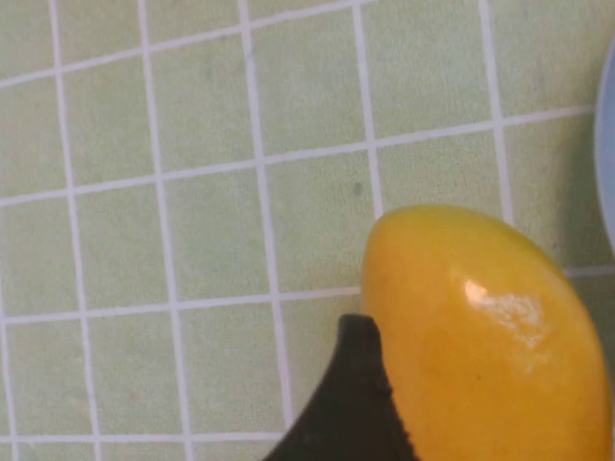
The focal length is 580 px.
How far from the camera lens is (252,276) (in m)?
0.232

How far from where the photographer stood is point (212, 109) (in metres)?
0.237

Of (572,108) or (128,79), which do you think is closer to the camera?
(572,108)

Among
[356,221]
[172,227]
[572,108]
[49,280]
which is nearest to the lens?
[572,108]

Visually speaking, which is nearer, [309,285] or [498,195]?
[498,195]

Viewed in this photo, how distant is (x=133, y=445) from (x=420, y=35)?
0.204m

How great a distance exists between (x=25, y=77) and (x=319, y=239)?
0.534 feet

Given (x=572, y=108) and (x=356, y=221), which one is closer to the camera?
(x=572, y=108)

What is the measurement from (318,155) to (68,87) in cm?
12.4

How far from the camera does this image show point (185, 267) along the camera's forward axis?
0.799ft

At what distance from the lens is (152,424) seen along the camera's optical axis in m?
0.250

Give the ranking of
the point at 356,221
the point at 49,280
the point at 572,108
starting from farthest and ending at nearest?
the point at 49,280, the point at 356,221, the point at 572,108

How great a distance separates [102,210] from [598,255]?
0.647 ft

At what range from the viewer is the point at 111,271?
25.7 centimetres

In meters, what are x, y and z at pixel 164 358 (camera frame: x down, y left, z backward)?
(0.051, 0.059, -0.248)

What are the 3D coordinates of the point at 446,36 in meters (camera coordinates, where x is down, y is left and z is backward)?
(-0.071, -0.050, -0.203)

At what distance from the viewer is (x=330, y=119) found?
0.219 meters

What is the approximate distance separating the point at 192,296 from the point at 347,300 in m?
0.067

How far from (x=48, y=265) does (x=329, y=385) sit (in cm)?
22.3

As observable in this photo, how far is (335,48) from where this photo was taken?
0.715 ft

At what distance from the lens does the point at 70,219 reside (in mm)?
264

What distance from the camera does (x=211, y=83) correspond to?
237mm

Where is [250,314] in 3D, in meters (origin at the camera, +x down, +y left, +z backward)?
(0.031, 0.022, -0.233)
